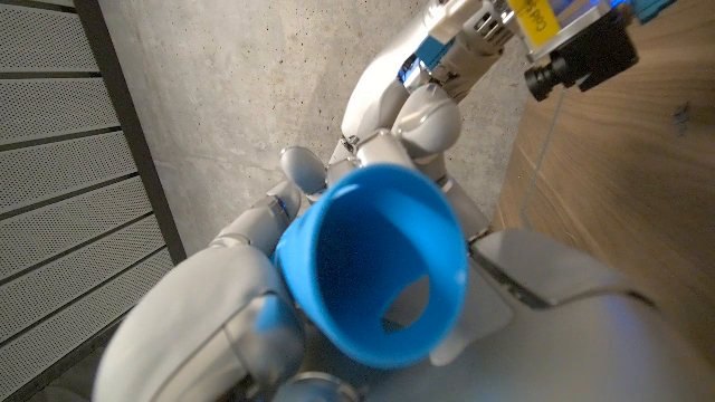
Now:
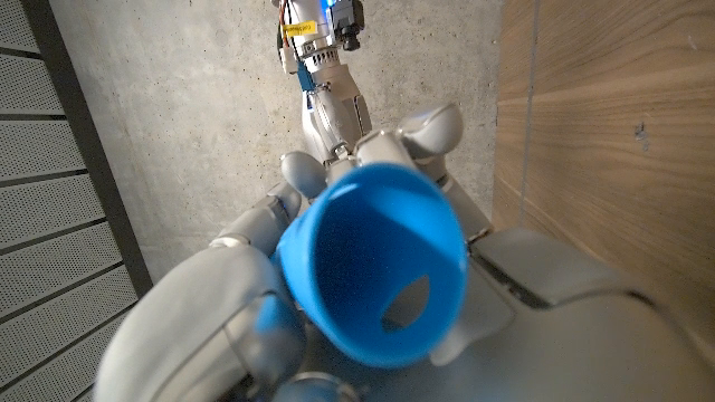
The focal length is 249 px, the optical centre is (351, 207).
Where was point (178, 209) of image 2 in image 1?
[190, 129]
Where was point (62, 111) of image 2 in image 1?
[72, 2]
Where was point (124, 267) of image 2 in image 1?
[139, 178]
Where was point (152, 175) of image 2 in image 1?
[165, 90]
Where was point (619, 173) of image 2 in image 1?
[642, 158]
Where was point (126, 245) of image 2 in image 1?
[141, 157]
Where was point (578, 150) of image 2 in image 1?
[607, 126]
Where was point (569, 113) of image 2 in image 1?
[611, 82]
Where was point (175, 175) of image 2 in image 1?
[188, 93]
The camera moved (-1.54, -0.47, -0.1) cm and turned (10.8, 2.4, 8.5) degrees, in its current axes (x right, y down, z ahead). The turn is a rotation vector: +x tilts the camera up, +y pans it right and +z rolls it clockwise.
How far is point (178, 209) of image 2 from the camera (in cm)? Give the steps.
In image 1: (190, 129)
Lens distortion: small
With the camera's turn undone = (190, 129) rotated by (-10.8, -2.4, -8.5) degrees = (174, 202)
Disparity in y = 202 - 209 = -7 px, too small to triangulate
Estimated depth: about 106.9 cm
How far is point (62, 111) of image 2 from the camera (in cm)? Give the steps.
In image 1: (72, 2)
Lens distortion: small, but non-square pixels can throw off triangulation
Estimated depth: about 97.3 cm
